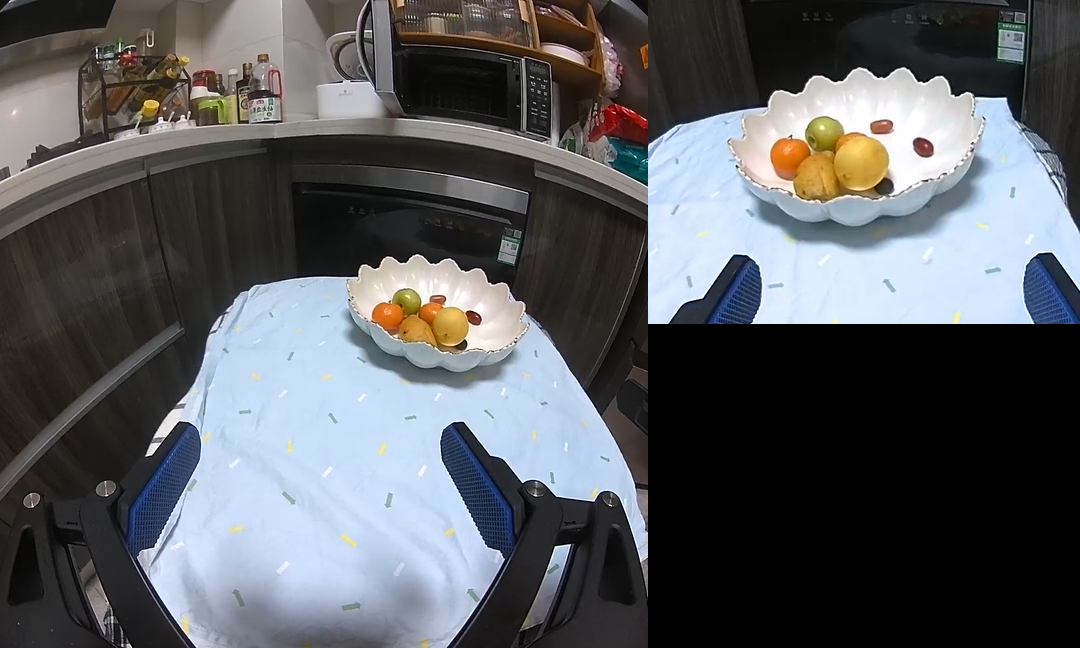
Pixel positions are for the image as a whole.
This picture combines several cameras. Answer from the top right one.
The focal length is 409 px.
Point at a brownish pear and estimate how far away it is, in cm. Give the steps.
Pixel: (818, 177)
Edges: (792, 183), (836, 173)
Apparent size = √((836 − 792)² + (183 − 173)²) = 45 px
Physical size ≈ 4.6 cm
Depth = focal length × physical size / apparent size = 409 × 4.6 / 45 = 41.8 cm
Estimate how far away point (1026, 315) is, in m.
0.292
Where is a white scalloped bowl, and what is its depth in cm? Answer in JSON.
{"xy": [908, 120], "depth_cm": 53.8}
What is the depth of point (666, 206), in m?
0.439
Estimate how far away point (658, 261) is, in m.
0.365
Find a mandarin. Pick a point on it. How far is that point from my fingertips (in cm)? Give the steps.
Where the fingertips would meet: at (894, 260), depth ≈ 12.9 cm
Mandarin: at (791, 157), depth ≈ 45.3 cm
Ahead = object depth − fingertip depth = 45.3 − 12.9 = 32.4 cm
Right of the fingertips ≈ -11.4 cm
Down from the fingertips ≈ -2.6 cm
Straight-line distance = √(ahead² + right² + down²) = √(32.4² + (-11.4)² + (-2.6)²) = 34.4 cm
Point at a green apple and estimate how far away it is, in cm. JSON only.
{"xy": [825, 133], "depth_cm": 48.1}
